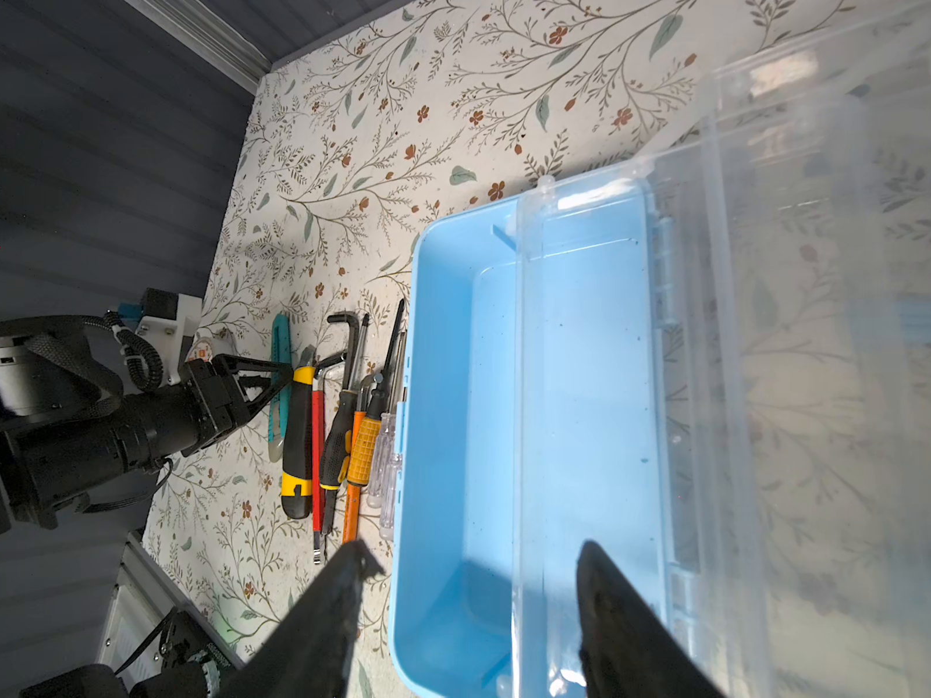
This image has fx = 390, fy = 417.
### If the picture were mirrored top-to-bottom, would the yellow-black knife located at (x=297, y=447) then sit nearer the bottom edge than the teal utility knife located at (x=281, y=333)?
No.

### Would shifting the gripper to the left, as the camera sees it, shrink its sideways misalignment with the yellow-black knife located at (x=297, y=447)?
Yes.

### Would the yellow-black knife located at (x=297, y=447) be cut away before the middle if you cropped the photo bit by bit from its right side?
No.

